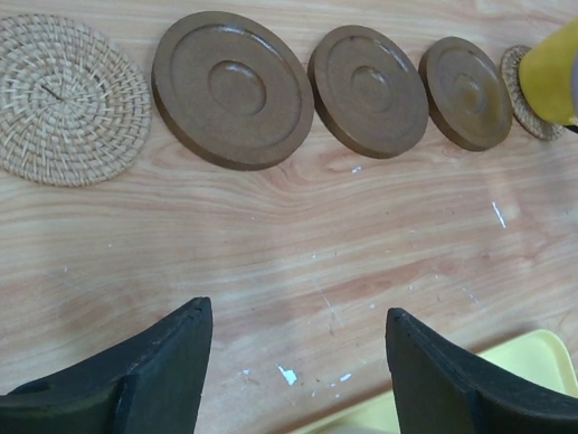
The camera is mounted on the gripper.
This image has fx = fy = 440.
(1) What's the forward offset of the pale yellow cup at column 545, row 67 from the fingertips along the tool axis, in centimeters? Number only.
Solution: 33.3
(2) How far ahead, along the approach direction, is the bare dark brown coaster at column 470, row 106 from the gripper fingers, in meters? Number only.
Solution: 0.282
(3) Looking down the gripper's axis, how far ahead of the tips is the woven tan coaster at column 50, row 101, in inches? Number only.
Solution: 5.2
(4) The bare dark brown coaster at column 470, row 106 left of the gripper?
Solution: no
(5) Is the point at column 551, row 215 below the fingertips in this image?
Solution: no
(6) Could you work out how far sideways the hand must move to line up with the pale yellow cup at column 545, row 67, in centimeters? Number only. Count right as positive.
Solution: 23.0
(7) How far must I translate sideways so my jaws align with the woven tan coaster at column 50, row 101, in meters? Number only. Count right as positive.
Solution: -0.138
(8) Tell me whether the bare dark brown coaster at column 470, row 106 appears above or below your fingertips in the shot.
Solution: above
